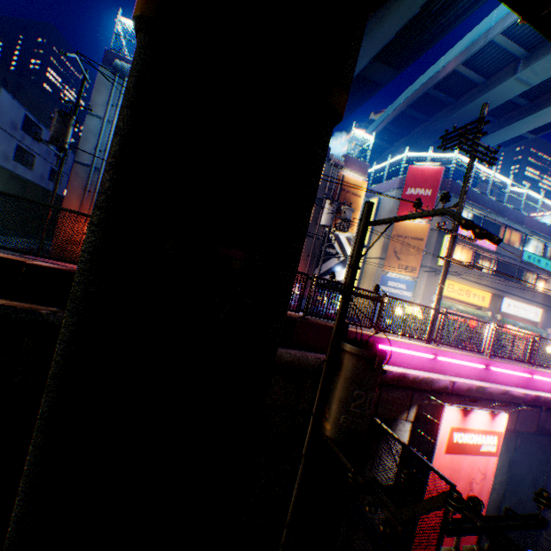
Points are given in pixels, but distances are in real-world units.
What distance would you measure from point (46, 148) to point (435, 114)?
44292mm

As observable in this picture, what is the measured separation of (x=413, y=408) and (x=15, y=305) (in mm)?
10084

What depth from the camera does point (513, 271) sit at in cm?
2619

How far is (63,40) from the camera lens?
222 feet

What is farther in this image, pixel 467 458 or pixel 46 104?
pixel 46 104

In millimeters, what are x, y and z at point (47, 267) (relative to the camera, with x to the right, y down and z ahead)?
(-4597, -161, 5713)

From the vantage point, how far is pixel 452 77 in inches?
1071

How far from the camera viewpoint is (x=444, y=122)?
3101cm

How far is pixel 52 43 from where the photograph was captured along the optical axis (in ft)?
220

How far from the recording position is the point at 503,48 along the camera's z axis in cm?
2293

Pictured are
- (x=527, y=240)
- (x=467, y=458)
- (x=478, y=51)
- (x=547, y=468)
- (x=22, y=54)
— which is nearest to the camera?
(x=467, y=458)

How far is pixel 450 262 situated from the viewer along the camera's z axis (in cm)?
1060

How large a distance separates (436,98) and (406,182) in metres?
14.0

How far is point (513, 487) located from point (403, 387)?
678cm

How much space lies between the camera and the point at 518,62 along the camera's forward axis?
2357cm

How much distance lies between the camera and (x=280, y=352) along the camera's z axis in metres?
6.85

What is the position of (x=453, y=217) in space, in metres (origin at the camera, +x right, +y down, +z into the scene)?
(2.57, -0.83, 4.10)

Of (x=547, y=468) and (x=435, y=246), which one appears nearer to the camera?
(x=547, y=468)

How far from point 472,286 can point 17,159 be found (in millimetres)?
44872

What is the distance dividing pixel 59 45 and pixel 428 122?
282 ft

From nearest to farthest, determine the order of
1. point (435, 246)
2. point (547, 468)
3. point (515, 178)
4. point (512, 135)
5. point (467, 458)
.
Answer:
point (467, 458) → point (547, 468) → point (435, 246) → point (512, 135) → point (515, 178)

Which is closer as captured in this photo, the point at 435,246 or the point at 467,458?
the point at 467,458

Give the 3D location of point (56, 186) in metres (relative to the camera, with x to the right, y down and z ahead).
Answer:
(-11.26, -4.57, 14.56)
